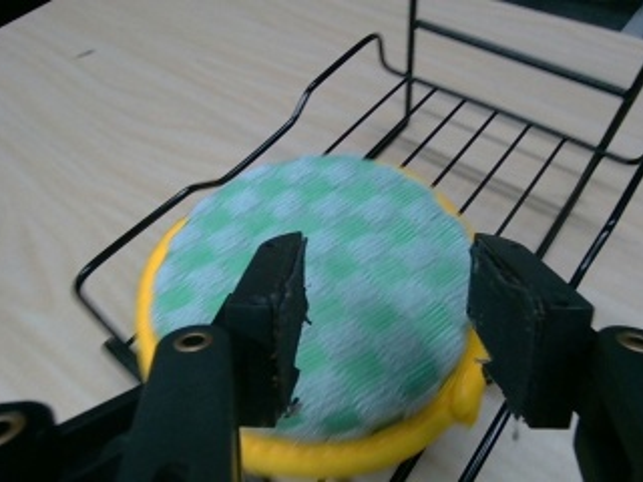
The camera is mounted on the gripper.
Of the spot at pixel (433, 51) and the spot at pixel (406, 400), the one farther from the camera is the spot at pixel (433, 51).
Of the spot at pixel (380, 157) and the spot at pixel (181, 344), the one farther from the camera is the spot at pixel (380, 157).
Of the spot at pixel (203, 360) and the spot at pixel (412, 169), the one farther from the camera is the spot at pixel (412, 169).
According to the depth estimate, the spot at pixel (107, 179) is 274 millimeters from the camera.
